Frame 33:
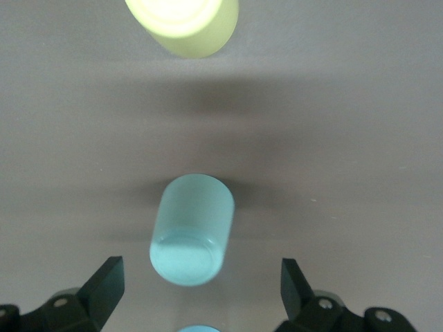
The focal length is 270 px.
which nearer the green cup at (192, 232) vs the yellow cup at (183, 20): the yellow cup
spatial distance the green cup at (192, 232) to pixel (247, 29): 167 mm
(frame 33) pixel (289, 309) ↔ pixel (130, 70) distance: 215 mm
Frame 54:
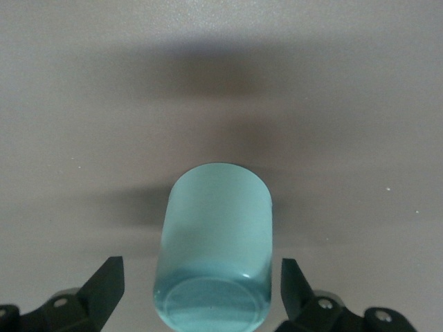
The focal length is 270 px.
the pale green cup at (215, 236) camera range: 128 mm
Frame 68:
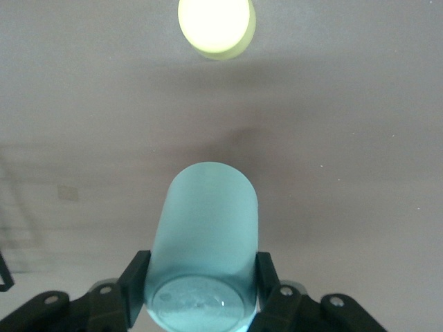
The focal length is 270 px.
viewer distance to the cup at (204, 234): 139 mm
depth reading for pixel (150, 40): 293 mm
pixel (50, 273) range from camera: 449 mm
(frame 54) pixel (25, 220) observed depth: 207 mm
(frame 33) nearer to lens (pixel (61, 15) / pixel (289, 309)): pixel (289, 309)
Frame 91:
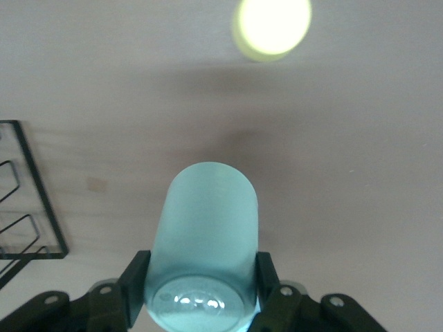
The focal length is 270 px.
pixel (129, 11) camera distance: 293 mm
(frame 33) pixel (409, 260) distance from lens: 300 mm
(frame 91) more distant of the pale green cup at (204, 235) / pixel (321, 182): pixel (321, 182)
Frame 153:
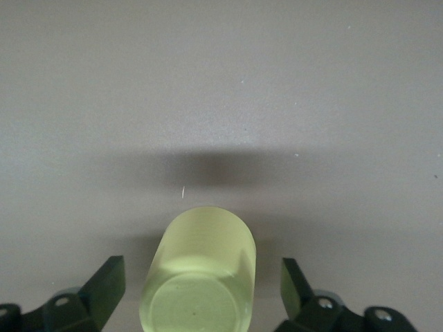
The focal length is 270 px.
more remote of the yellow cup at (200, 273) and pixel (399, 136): pixel (399, 136)
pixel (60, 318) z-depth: 97 mm
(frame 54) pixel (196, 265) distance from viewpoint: 117 mm
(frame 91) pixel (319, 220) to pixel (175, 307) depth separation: 259 mm
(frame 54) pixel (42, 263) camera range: 226 mm
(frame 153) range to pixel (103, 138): 210 mm
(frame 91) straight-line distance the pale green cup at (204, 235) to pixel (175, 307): 37 mm
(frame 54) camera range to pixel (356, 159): 179 mm
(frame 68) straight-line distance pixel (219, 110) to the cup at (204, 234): 211 mm
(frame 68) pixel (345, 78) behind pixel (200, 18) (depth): 91 mm
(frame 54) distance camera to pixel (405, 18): 143 mm
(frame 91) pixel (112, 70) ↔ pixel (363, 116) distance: 308 mm
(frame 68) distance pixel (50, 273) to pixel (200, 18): 470 mm
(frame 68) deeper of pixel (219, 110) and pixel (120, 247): pixel (120, 247)
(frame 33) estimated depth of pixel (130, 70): 231 mm
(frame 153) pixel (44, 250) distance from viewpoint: 215 mm
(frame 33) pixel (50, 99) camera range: 240 mm
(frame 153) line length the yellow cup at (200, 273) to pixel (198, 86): 139 mm
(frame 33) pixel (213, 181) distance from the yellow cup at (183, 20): 150 mm
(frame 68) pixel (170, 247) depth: 136 mm
